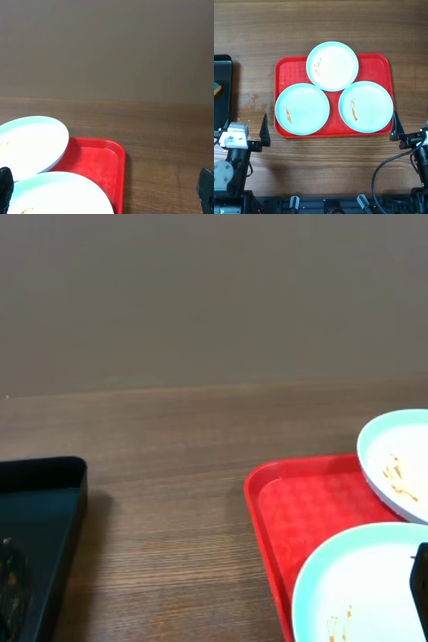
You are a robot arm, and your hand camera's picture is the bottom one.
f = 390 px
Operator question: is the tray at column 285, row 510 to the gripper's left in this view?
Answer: no
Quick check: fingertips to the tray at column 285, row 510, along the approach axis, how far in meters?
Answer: Only counting the approach direction, the tray at column 285, row 510 is forward of the fingertip plane by 0.216 m.
